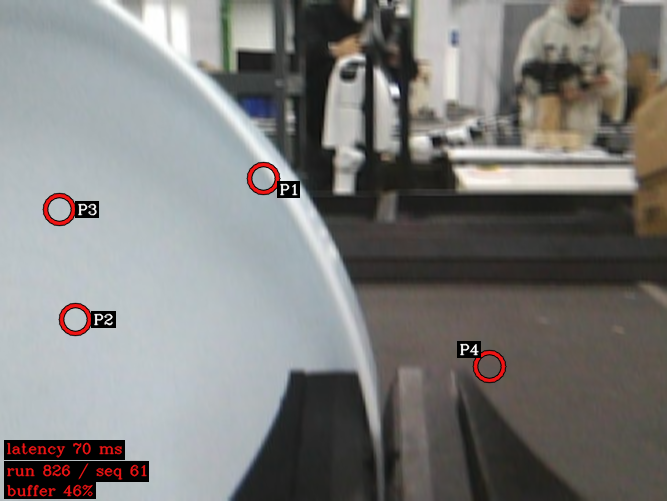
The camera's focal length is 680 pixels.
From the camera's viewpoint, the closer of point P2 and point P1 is point P1.
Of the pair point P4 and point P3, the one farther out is point P4.
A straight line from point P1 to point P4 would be 30.1 inches long.
